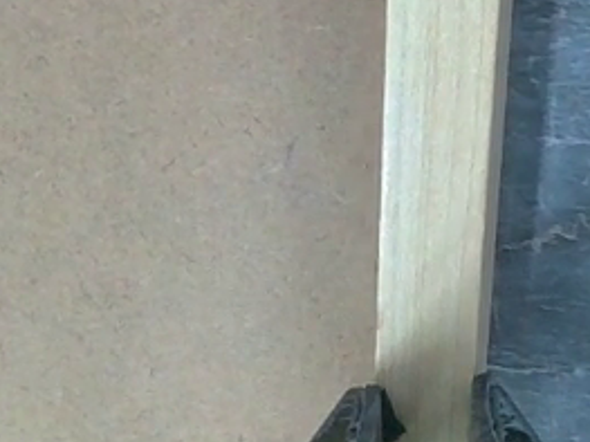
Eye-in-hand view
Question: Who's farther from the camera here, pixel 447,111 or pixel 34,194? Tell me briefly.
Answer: Pixel 34,194.

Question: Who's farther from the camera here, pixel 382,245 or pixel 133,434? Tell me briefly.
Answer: Pixel 133,434.

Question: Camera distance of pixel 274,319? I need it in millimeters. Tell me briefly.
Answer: The depth is 163 mm.

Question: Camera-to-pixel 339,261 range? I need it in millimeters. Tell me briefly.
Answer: 157 mm, roughly.

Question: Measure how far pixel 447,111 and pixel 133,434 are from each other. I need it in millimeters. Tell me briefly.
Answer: Close to 81 mm.

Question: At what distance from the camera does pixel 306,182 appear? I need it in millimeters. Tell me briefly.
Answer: Roughly 156 mm from the viewpoint.

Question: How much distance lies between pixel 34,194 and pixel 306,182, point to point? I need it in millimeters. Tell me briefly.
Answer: About 47 mm apart.

